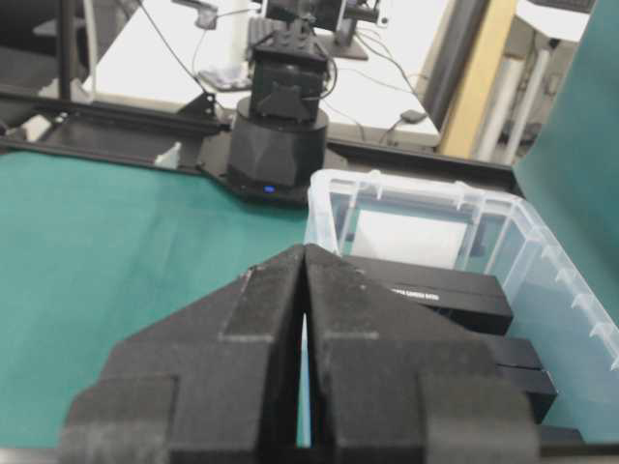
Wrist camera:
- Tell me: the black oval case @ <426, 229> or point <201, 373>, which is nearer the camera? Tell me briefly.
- This photo doesn't show any black oval case.
- Is the case @ <324, 207> less than 60 centimetres away from where the picture was taken?
- Yes.
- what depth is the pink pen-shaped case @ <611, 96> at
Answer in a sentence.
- I can't find the pink pen-shaped case in this picture.
